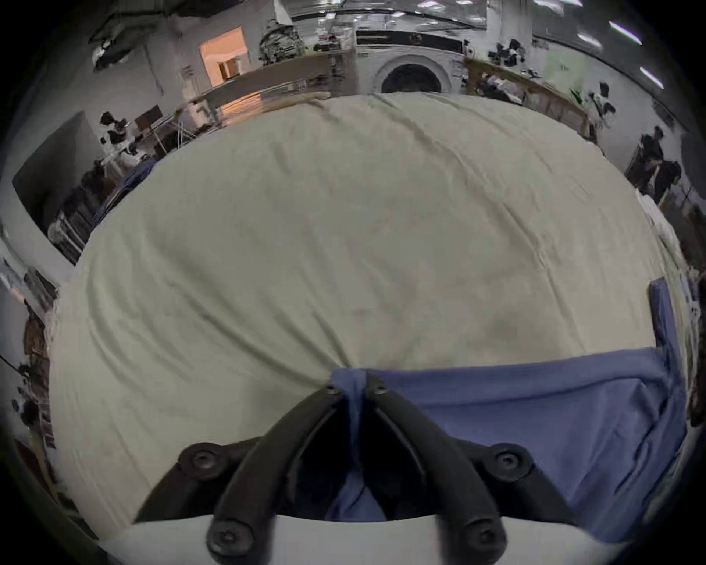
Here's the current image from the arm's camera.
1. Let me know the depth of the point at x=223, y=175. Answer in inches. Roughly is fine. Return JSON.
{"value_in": 9}
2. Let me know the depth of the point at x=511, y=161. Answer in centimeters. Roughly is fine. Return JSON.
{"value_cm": 20}
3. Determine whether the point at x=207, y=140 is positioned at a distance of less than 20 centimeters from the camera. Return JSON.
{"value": false}
